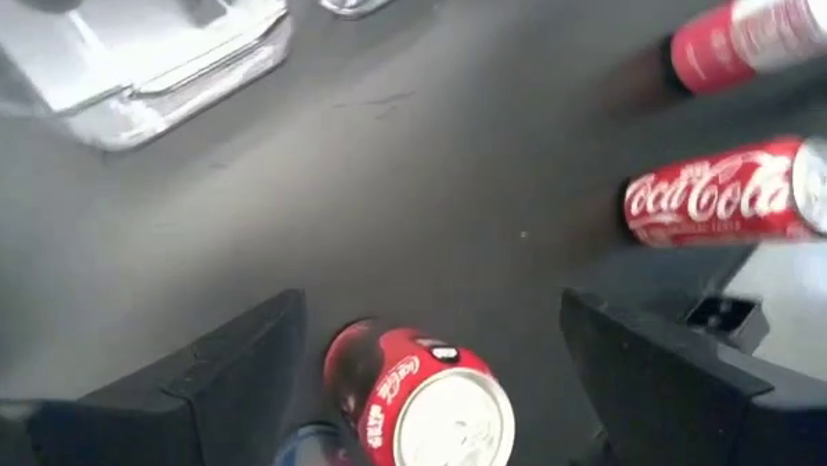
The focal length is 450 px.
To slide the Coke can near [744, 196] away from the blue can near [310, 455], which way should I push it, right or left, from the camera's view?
right
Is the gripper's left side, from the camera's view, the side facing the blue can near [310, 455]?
yes
